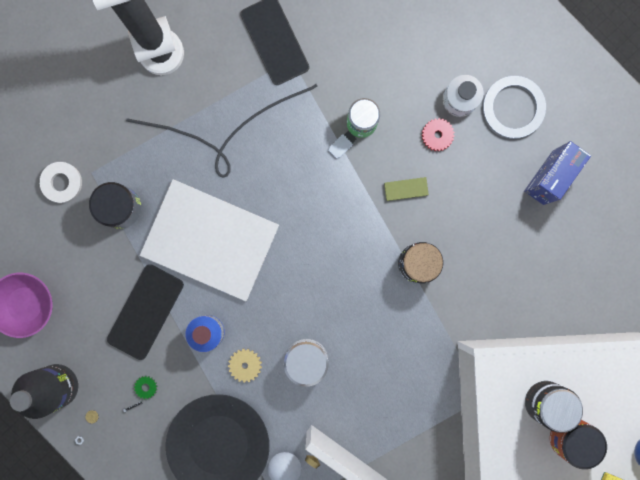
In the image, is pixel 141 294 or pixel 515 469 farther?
pixel 141 294

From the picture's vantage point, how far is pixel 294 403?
2453mm

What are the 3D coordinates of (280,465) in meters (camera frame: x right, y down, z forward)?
(-0.067, 0.380, 2.396)

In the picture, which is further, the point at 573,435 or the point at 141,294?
the point at 141,294

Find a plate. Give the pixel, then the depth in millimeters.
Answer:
[217,440], 2447 millimeters

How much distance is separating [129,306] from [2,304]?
0.218m

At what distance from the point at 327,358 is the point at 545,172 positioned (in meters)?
0.470

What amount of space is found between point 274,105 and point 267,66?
0.068 meters

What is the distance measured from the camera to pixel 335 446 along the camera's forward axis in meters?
2.383

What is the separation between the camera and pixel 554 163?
2.288 m

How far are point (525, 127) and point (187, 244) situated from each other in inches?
24.16

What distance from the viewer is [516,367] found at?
2196 millimetres

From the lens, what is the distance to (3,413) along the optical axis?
3276 millimetres

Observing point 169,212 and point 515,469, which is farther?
point 169,212

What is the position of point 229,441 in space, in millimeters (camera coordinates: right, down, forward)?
(-156, 347, 2447)

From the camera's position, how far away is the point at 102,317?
245.7 centimetres

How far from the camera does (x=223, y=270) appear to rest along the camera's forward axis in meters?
2.437

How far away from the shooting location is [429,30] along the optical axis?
2471mm

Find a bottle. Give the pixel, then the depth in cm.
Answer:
(44, 391), 223.5 cm
